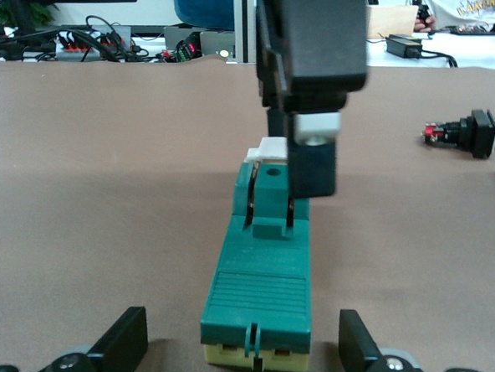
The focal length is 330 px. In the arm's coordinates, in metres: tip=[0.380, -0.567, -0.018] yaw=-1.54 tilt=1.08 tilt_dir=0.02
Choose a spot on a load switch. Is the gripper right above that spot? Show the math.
Load switch: at (262, 277)
Going straight down, the gripper lands at: (244, 327)
Offset right in the picture ≈ 0.010 m
Offset up in the picture ≈ -0.001 m
Picture right, in the arm's axes = (cos(yaw), sin(yaw)) = (cos(-1.54), sin(-1.54)) = (0.031, -1.000)
Picture up, in the arm's axes = (-sin(yaw), cos(yaw)) = (1.000, 0.031)
Move = offset right × picture right + offset up × picture up = 0.010 × (0.031, -1.000) + (-0.001) × (1.000, 0.031) = (-0.001, -0.010) m
Target = tip + move = (0.380, -0.567) + (-0.001, -0.010) = (0.379, -0.577) m
Distance to move = √((-0.001)² + (-0.010)²) = 0.010 m
Lined up (within 0.02 m)? 0.010 < 0.02, so yes
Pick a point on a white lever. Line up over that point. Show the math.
White lever: at (266, 150)
Going straight down, the gripper lands at: (244, 327)
Offset right in the picture ≈ 0.012 m
Offset up in the picture ≈ 0.089 m
Picture right, in the arm's axes = (cos(yaw), sin(yaw)) = (cos(-1.54), sin(-1.54)) = (0.031, -1.000)
Picture up, in the arm's axes = (-sin(yaw), cos(yaw)) = (1.000, 0.031)
Move = offset right × picture right + offset up × picture up = 0.012 × (0.031, -1.000) + 0.089 × (1.000, 0.031) = (0.089, -0.009) m
Target = tip + move = (0.380, -0.567) + (0.089, -0.009) = (0.469, -0.576) m
Distance to move = √(0.089² + (-0.009)²) = 0.089 m
Already lined up (within 0.02 m)? 0.089 ≥ 0.02, so no
